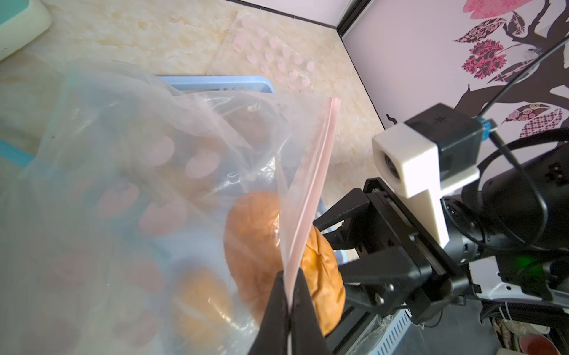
Tell me how far it is between the spot at column 292, row 48 and the spot at column 302, row 68.
(1) 7cm
(2) 10cm
Answer: 1
Depth reading at the spot at column 292, row 48?
(1) 118cm
(2) 246cm
(3) 57cm
Answer: 3
how far past the spot at column 298, row 233 is the spot at column 286, row 26, depth-wise
(1) 12cm
(2) 102cm
(3) 24cm
(4) 50cm
Answer: 4
In this picture, how far from the camera is the spot at column 302, row 68?
(1) 28cm
(2) 55cm
Answer: 2
What is the Euclidean distance between the spot at column 286, row 291 and the spot at column 229, row 35?
(1) 29cm
(2) 16cm
(3) 53cm
(4) 95cm
Answer: 3
Quick one: depth of the spot at column 229, row 35?
(1) 18cm
(2) 46cm
(3) 28cm
Answer: 2
Work out how far the spot at column 353, row 21 is from the camera's viewpoint.
(1) 79cm
(2) 117cm
Answer: 1
